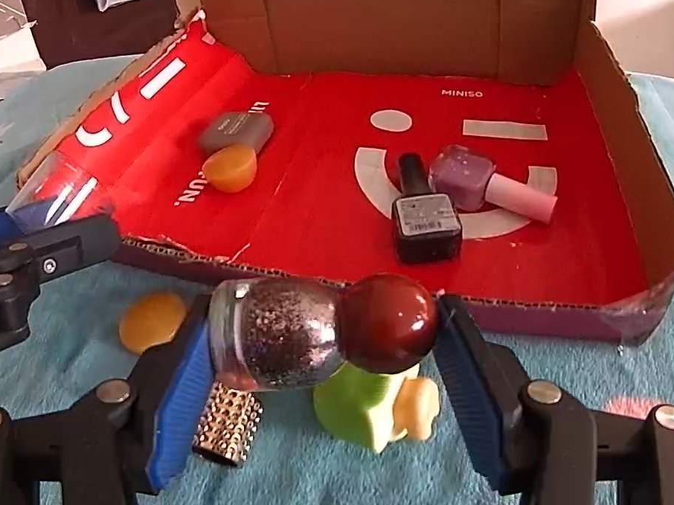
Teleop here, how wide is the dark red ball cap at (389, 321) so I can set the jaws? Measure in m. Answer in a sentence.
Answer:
The real width of the dark red ball cap at (389, 321) is roughly 0.025 meters.
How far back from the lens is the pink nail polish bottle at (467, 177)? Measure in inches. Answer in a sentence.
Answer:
Along the camera's viewing axis, the pink nail polish bottle at (467, 177) is 10.0 inches out.
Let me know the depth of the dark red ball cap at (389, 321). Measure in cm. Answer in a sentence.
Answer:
From where the picture was taken, the dark red ball cap at (389, 321) is about 10.2 centimeters away.
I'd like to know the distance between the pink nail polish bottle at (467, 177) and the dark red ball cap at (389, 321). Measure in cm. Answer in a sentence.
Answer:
The distance separating the pink nail polish bottle at (467, 177) and the dark red ball cap at (389, 321) is roughly 17.1 centimeters.
